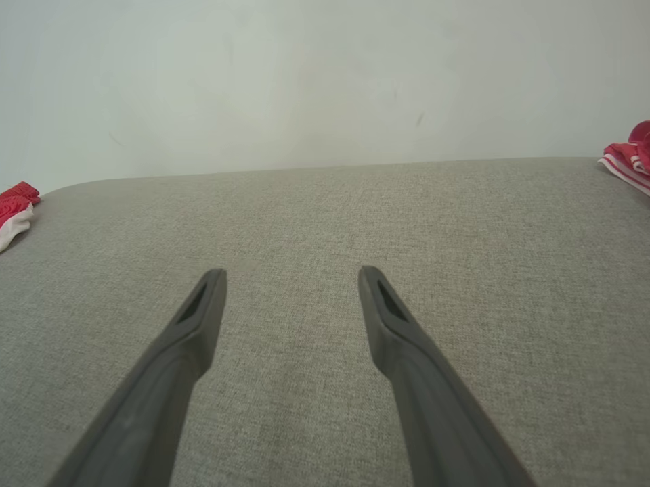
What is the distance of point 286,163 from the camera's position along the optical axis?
537 mm

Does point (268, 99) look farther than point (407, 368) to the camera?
Yes

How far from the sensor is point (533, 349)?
0.477 ft

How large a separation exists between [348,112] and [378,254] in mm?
324

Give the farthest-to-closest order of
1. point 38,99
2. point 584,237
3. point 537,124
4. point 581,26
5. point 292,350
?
point 38,99 > point 537,124 > point 581,26 > point 584,237 > point 292,350

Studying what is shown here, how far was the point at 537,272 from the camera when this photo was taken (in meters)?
0.18

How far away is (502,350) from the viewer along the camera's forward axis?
0.483 ft

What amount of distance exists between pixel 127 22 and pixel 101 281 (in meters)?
0.46

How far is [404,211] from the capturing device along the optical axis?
0.25 meters

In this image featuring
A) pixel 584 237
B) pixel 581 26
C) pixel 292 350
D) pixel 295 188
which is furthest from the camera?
pixel 581 26

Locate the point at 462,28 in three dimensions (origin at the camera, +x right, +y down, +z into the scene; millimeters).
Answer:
(157, -246, 381)

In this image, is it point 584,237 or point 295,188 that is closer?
point 584,237

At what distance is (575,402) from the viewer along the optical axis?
12.7 cm

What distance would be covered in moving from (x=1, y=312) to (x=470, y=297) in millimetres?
316

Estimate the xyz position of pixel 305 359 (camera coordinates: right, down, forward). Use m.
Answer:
(-0.009, 0.055, 0.156)

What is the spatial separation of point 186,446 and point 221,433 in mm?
16

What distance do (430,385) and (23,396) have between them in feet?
0.70

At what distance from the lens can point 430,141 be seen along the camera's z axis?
1.521 ft

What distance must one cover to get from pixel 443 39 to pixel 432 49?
1.4cm

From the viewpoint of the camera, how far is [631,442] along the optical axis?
4.50 inches

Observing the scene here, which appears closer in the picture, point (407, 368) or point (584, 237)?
point (407, 368)

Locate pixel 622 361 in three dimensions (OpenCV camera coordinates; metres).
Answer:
(0.120, 0.048, 0.136)

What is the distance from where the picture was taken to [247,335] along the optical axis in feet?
0.56
